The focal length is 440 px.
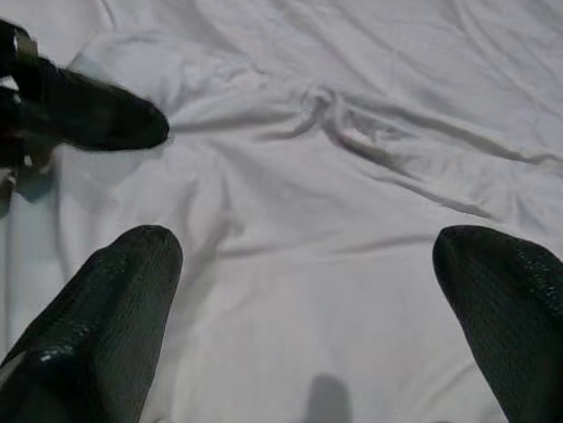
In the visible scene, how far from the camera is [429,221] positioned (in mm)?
218

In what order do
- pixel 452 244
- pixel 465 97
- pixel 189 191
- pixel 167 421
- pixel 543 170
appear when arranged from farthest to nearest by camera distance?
pixel 465 97 > pixel 543 170 > pixel 189 191 > pixel 167 421 > pixel 452 244

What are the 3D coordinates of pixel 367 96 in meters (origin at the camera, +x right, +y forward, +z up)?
(0.053, 0.269, 0.070)

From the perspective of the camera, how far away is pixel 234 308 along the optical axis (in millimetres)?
189

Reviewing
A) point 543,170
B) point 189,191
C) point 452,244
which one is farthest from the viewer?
point 543,170

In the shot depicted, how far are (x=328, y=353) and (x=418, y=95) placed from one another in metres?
0.215

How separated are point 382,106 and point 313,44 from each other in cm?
10.3

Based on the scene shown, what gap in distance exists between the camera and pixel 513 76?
34.6 cm

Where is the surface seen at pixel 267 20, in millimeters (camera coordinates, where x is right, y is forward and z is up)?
(-11, 350, 152)

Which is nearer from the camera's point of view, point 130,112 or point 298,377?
point 298,377

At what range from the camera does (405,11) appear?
0.388 meters

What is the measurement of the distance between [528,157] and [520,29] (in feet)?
0.693

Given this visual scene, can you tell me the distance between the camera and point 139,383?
77mm

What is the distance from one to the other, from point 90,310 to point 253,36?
304 mm

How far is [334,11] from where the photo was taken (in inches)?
14.81

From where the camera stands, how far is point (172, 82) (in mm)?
217

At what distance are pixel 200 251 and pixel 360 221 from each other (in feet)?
0.257

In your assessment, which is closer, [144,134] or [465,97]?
[144,134]

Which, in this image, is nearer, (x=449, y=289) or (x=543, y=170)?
(x=449, y=289)

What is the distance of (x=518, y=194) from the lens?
0.763 feet

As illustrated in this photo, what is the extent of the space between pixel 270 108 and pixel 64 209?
113 mm

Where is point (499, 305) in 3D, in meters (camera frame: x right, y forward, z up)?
(0.038, 0.077, -0.016)

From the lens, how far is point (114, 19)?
0.323m
